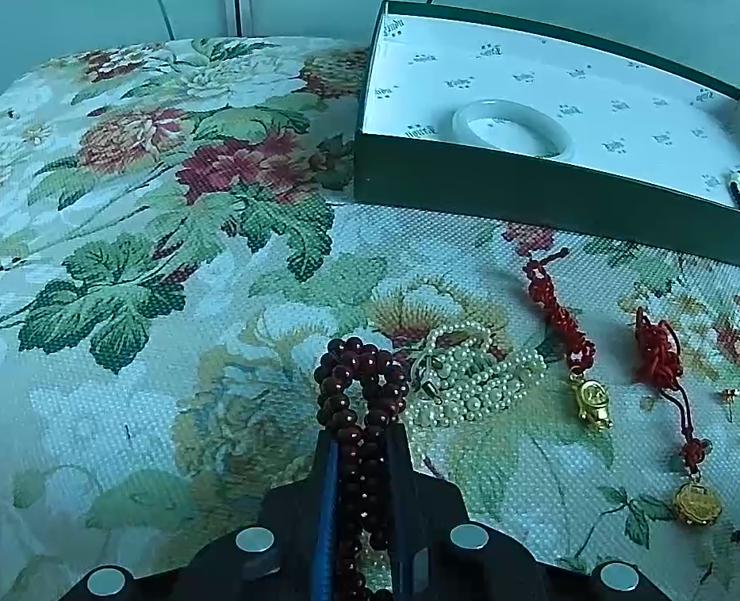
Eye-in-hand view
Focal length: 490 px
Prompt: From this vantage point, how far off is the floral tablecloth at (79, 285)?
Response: The depth is 0.176m.

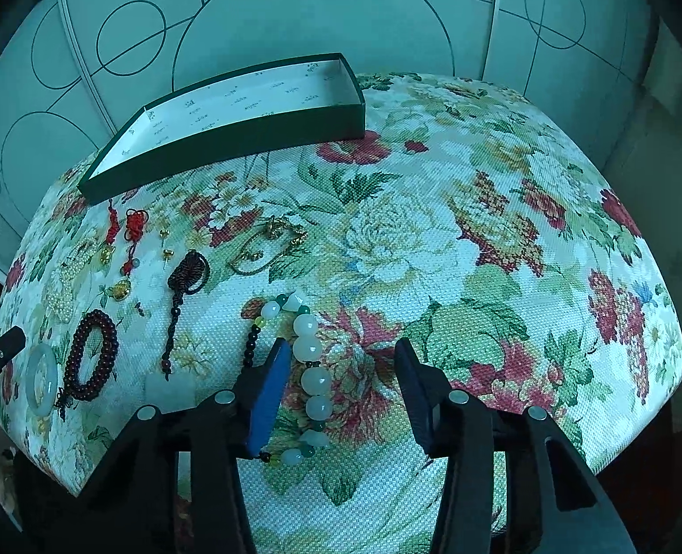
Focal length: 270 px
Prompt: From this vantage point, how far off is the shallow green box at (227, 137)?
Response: The depth is 0.201m.

